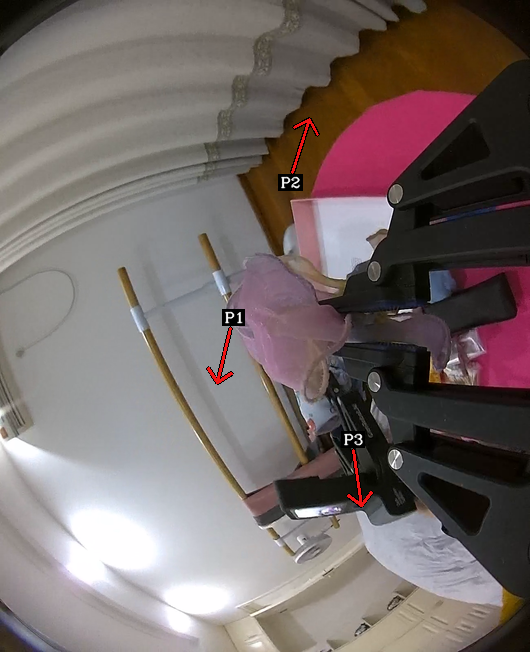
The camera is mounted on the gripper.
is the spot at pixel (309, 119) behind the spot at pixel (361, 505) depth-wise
yes
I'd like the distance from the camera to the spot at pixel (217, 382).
around 1.63 metres
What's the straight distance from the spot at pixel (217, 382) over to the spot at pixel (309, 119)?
around 1.70 metres
